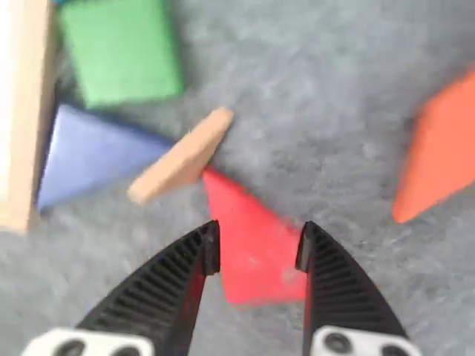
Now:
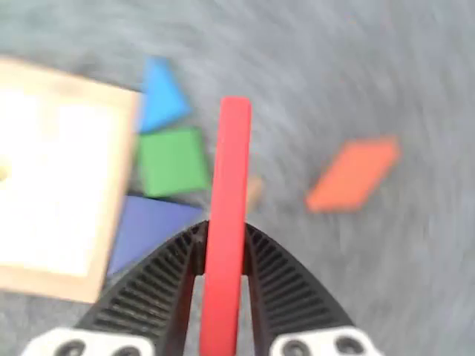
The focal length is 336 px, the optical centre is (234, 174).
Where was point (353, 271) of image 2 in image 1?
[381, 246]
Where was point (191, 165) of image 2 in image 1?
[151, 63]
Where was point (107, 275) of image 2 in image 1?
[37, 203]
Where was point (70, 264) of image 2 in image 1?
out of view
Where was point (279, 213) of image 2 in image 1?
[289, 156]
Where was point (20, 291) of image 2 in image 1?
out of view
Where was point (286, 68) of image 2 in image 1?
out of view
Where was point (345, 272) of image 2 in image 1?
[369, 246]
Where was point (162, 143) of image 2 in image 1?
[104, 18]
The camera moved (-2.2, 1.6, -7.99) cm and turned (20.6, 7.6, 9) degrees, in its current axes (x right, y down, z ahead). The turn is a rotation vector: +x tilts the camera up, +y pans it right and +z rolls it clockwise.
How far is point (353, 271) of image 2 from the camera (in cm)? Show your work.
In image 1: (381, 246)
Lens distortion: small
With the camera's turn undone = (381, 246) rotated by (-20.6, -7.6, -9) degrees = (367, 356)
Shift in y = 356 − 271 = 85 px
Pixels from centre = 356 − 174 = 182 px
Depth = (focal length × move down − pixels from centre × move ahead) / shift = (336 × 1.6 − 182 × (-7.99)) / 85 = (537.6 − (-1454.18)) / 85 = 1991.78 / 85 = 23.4 cm
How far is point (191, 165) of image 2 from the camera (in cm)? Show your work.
In image 1: (151, 63)
Lens distortion: small
With the camera's turn undone = (151, 63) rotated by (-20.6, -7.6, -9) degrees = (99, 203)
Shift in x = 99 − 191 = -92 px
Pixels from centre = 99 − 234 = -135 px
Depth = (focal length × move right − pixels from centre × move ahead) / shift = (336 × (-2.2) − (-135) × (-7.99)) / (-92) = (-739.2 − 1078.65) / (-92) = -1817.85 / (-92) = 19.8 cm
